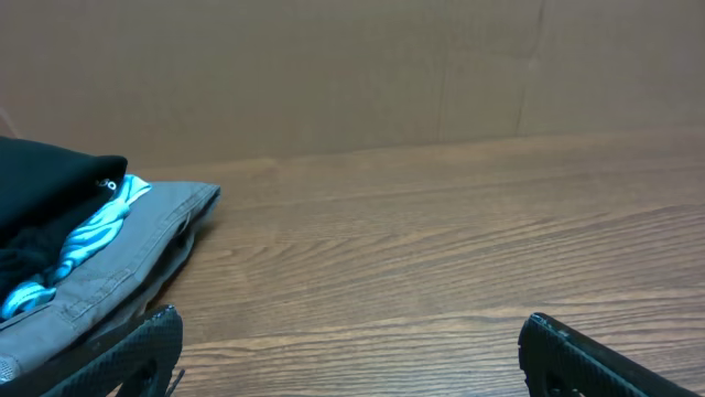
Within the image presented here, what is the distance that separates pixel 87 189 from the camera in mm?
324

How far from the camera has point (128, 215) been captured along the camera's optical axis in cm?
34.9

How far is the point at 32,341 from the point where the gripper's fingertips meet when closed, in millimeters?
224

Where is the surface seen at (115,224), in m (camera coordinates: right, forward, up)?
(-0.224, 0.333, -0.023)

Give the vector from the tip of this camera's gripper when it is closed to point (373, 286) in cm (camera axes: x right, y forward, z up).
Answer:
(2.0, 24.3, -4.8)

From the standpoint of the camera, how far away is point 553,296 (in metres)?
0.317

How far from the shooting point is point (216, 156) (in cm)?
59.3

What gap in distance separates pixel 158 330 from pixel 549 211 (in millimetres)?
451

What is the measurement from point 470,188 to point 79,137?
0.594 m

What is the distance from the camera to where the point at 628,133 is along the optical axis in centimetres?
63.4

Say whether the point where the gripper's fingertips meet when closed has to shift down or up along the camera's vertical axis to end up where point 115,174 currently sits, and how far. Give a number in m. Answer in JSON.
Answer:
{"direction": "up", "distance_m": 0.059}

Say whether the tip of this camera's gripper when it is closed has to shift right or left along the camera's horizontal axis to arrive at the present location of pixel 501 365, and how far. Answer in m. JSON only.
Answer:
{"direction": "right", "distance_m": 0.110}

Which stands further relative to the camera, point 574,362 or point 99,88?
point 99,88

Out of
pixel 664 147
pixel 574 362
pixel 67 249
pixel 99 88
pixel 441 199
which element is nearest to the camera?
pixel 574 362

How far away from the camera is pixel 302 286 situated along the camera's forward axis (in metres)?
0.342

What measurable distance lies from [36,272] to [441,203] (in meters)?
0.401

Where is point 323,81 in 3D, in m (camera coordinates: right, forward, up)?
(-0.047, 0.548, 0.182)

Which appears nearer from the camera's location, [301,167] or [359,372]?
[359,372]

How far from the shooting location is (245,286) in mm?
345

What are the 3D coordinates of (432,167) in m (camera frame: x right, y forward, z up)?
(0.120, 0.551, 0.050)

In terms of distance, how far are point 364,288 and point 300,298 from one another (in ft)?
0.196

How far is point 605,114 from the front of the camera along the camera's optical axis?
637mm

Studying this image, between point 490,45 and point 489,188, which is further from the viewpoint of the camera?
point 490,45

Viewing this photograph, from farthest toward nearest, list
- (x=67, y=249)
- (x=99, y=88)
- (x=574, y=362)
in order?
(x=99, y=88)
(x=67, y=249)
(x=574, y=362)

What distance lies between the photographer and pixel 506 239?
1.277ft

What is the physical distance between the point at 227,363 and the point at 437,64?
1.622 ft

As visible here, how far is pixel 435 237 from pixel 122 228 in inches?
12.40
